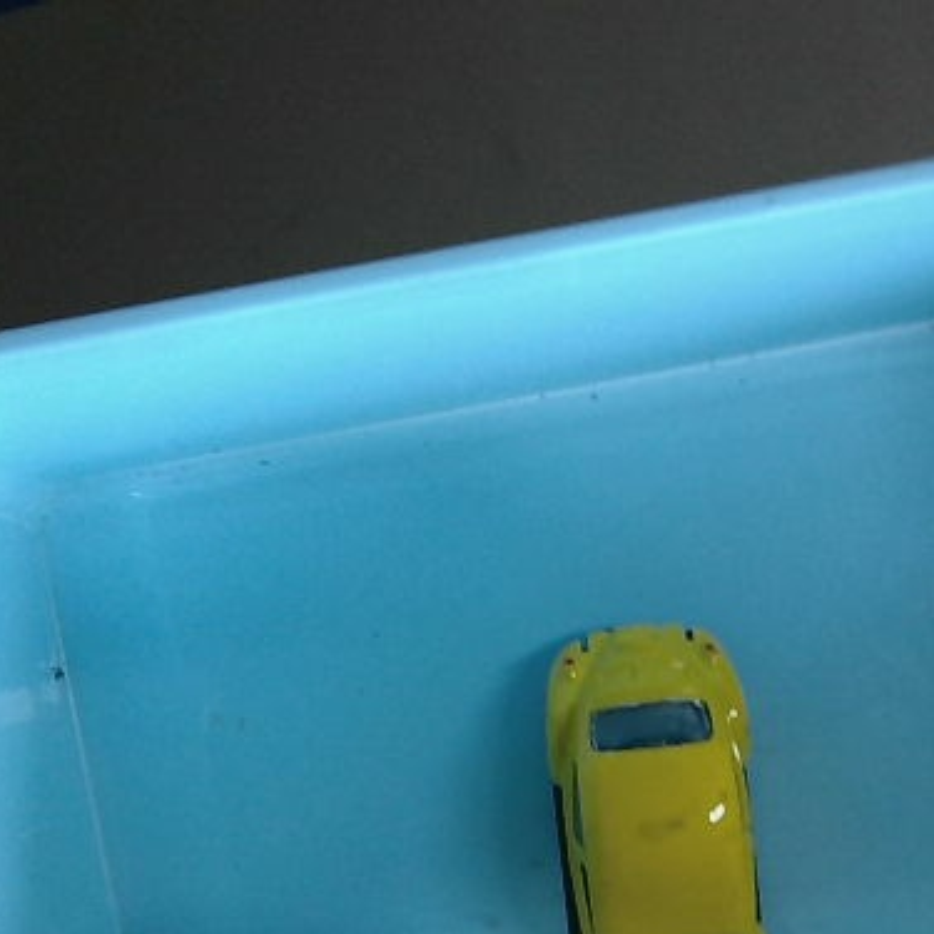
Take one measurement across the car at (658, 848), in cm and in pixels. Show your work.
Physical span ≈ 4.3 cm
Opposite edges: (561, 858), (752, 839)
Apparent span = √((752 − 561)² + (858 − 839)²) = 192 px
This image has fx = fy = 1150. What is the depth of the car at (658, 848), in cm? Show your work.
Distance from the camera = focal length × physical span ÷ apparent span = 1150 × 4.3 ÷ 192 = 25.8 cm
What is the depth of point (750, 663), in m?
0.283
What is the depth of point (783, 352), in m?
0.281
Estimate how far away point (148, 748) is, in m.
0.285
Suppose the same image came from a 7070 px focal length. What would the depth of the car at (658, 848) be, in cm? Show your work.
Distance from the camera = focal length × physical span ÷ apparent span = 7070 × 4.3 ÷ 192 = 158.3 cm
